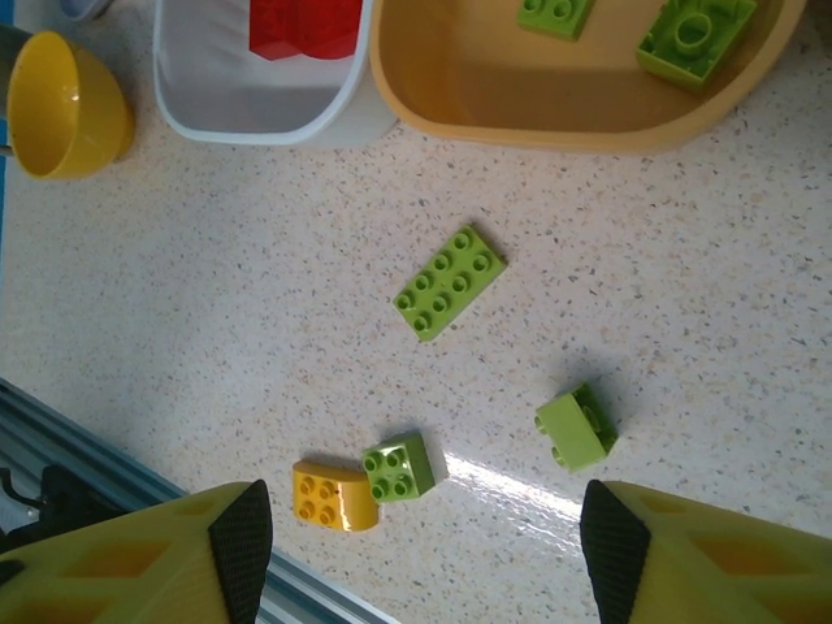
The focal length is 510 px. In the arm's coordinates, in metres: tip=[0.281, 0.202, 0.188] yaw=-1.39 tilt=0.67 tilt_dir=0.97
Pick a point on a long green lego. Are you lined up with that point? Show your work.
Long green lego: at (466, 265)
Spot straight below the gripper: (602, 384)
Gap right in the image ≈ -0.067 m
Gap up in the image ≈ 0.060 m
Image right, in the arm's axes = (cos(yaw), sin(yaw)) = (cos(-1.39), sin(-1.39)) = (0.180, -0.984)
Image up, in the arm's axes = (-sin(yaw), cos(yaw)) = (0.984, 0.180)
Move = gap right · image right + gap up · image up = -0.067 · (0.180, -0.984) + 0.060 · (0.984, 0.180) = (0.047, 0.077) m
Goal = tip + move = (0.281, 0.202) + (0.047, 0.077) = (0.328, 0.279) m
Length of the move = √(0.047² + 0.077²) = 0.090 m
Lined up (within 0.02 m)? 0.090 ≥ 0.02, so no
